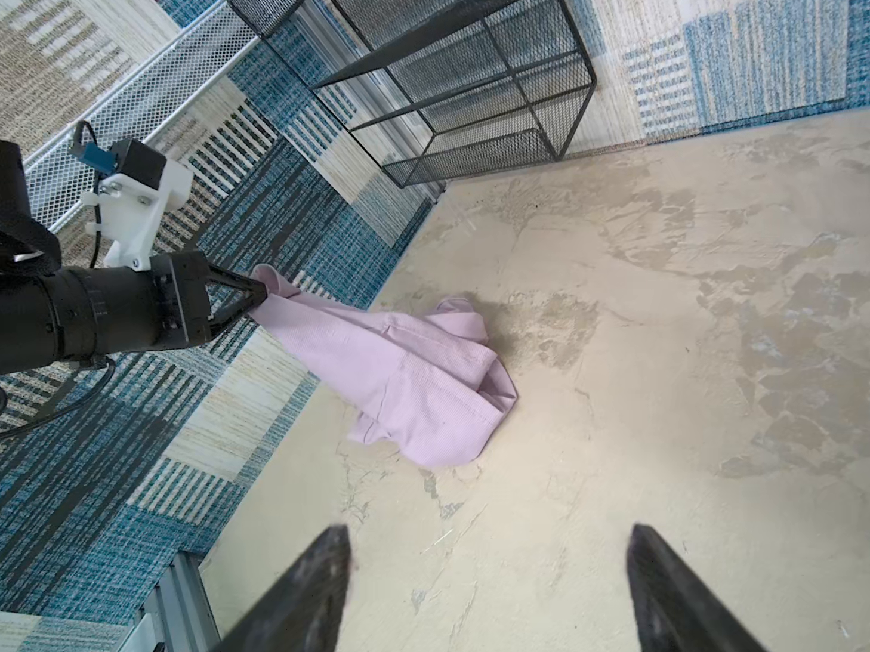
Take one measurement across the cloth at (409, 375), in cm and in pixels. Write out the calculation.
Real span ≈ 22.1 cm
Edges: (295, 356), (516, 394)
Apparent span = √((516 - 295)² + (394 - 356)²) = 224 px
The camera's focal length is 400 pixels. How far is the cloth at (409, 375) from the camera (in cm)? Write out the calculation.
Depth = focal length · real span / apparent span = 400 · 22.1 / 224 = 39.5 cm
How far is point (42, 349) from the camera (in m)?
0.238
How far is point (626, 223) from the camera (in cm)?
45.0
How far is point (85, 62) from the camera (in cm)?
48.4
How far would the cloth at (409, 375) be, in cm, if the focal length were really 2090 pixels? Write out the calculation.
Depth = focal length · real span / apparent span = 2090 · 22.1 / 224 = 206.2 cm
